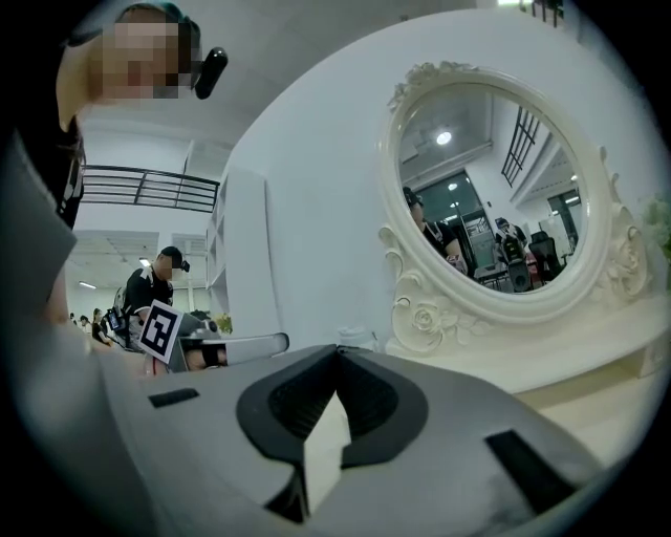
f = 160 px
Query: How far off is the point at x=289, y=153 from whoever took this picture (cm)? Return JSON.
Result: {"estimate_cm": 79.8}
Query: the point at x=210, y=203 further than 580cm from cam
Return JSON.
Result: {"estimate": false}
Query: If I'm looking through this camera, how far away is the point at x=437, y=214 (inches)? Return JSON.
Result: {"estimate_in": 12.9}
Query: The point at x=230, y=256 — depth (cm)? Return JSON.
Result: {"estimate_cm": 71.6}
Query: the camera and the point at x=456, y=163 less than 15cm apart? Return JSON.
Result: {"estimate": false}
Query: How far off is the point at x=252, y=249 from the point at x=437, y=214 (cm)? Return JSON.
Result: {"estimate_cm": 85.6}
